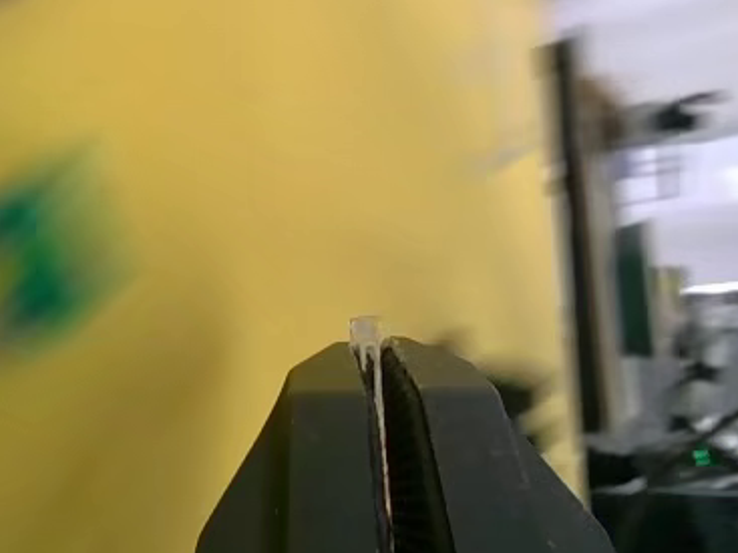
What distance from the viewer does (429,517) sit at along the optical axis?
65mm

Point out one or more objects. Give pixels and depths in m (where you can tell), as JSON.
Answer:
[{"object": "tiny clear fuse", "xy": [360, 332]}, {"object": "green fuse", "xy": [33, 250], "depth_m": 0.110}]

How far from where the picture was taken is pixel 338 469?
0.07m

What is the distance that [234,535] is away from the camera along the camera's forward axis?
0.209 ft

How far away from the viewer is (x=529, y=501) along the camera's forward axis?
66 millimetres

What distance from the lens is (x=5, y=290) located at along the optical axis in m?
0.10

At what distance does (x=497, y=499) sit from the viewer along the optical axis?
0.213 ft

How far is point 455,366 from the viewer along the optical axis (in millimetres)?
86

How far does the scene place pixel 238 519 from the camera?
0.07 m
